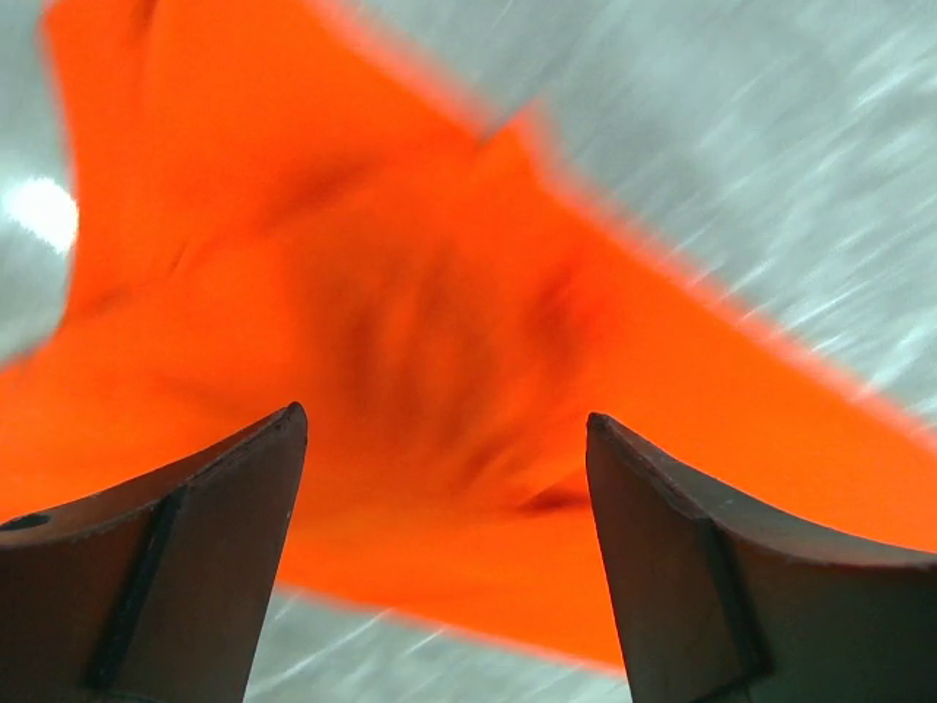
- What is the depth gap between the gripper fingertips and the orange cloth at (300, 235), along the approach direction only?
- roughly 8.9 cm
- What side-to-side motion aligns the claw with the orange cloth at (300, 235)?
- left: 5.7 cm
